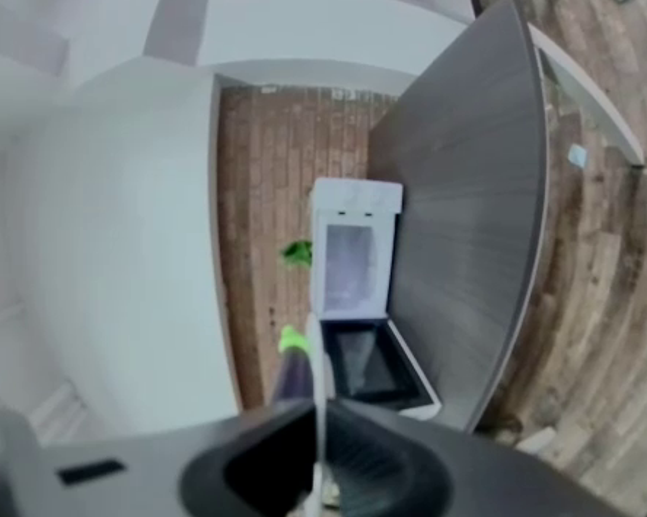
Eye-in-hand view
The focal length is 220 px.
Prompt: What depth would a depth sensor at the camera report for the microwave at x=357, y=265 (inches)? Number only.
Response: 35.1

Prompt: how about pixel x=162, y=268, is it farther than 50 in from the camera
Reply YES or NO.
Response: NO

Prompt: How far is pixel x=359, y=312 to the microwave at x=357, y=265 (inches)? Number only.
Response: 10.0

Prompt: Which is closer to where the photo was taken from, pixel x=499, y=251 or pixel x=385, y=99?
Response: pixel x=499, y=251

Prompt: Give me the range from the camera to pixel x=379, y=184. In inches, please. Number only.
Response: 22.8

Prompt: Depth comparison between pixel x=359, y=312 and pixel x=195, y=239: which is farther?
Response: pixel x=195, y=239

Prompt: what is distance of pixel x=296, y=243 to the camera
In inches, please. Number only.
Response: 27.6

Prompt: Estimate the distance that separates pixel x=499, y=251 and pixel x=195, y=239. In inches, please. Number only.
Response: 37.5

